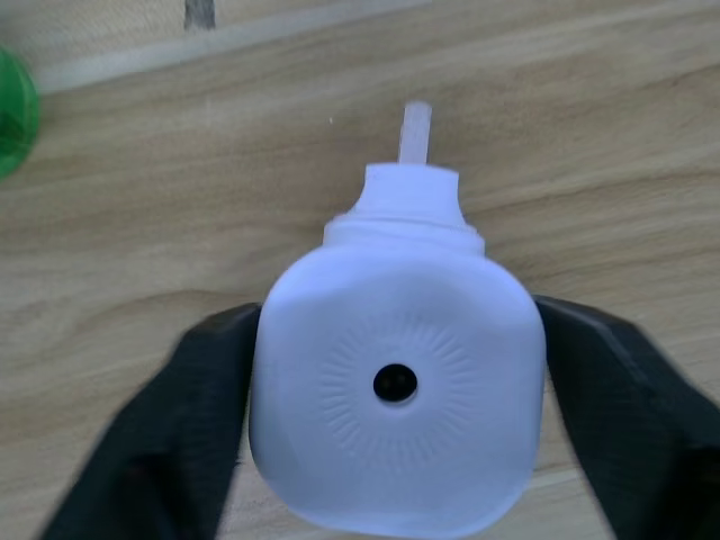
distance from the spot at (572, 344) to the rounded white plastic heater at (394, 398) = 1.4 in
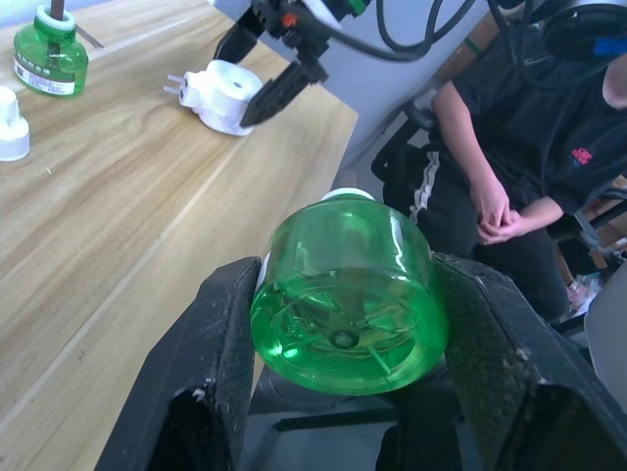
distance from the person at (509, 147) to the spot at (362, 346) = 39.0 in
